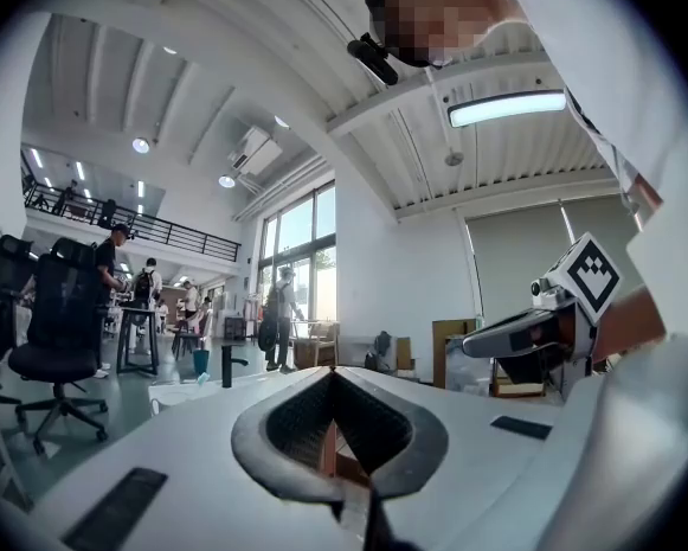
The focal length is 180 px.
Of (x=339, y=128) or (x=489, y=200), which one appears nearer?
(x=339, y=128)

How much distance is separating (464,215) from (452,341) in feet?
7.41

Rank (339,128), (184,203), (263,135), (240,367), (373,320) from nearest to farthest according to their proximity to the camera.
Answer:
1. (339,128)
2. (240,367)
3. (373,320)
4. (263,135)
5. (184,203)

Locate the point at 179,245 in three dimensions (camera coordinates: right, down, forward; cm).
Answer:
(-608.9, -115.7, 510.0)

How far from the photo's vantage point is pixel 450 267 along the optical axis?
2.86 meters

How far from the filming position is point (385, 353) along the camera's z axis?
2.87m

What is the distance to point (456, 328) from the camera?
2.59m

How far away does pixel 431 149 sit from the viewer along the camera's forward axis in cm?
206.2

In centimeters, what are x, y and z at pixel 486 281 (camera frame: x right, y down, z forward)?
(239.8, 8.6, 260.5)

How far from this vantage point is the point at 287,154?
5.46 m

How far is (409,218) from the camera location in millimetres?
3351

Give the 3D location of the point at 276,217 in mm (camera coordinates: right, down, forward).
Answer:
(-2684, -2354, 6706)

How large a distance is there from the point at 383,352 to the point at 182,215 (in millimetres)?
8068

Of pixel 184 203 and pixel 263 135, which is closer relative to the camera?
pixel 263 135

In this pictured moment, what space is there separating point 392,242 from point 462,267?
1380mm

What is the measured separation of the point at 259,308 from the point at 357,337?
13.326 ft

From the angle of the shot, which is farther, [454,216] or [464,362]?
[454,216]

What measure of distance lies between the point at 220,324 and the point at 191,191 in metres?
5.58

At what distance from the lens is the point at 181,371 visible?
180.8 cm

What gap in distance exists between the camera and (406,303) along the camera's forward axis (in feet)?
10.35

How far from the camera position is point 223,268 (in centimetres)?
638.9

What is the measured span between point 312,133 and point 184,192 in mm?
7166

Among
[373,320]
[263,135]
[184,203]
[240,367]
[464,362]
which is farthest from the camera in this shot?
[184,203]
